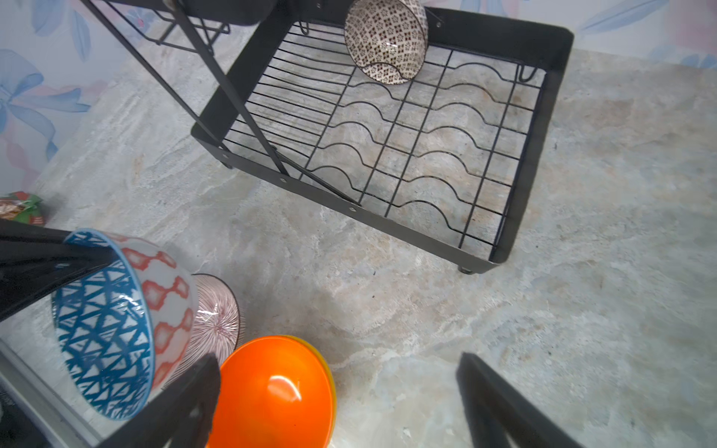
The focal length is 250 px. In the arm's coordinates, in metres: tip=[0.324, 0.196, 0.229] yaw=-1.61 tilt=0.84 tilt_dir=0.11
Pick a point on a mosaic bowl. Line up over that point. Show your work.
Mosaic bowl: at (386, 40)
Going straight down, the gripper lands at: (367, 338)
Gap right in the picture ≈ 0.047 m
Gap up in the picture ≈ 0.382 m
Picture right, in the arm's axes = (cos(yaw), sin(yaw)) = (cos(-1.61), sin(-1.61)) = (-0.039, -0.999)
Picture up, in the arm's axes = (-sin(yaw), cos(yaw)) = (0.999, -0.039)
Move = gap right × picture right + gap up × picture up = 0.047 × (-0.039, -0.999) + 0.382 × (0.999, -0.039) = (0.380, -0.062) m
Target = tip + move = (0.324, 0.196) + (0.380, -0.062) = (0.704, 0.134) m
Distance to move = √(0.380² + (-0.062)²) = 0.385 m
Already lined up (within 0.02 m)? 0.385 ≥ 0.02, so no
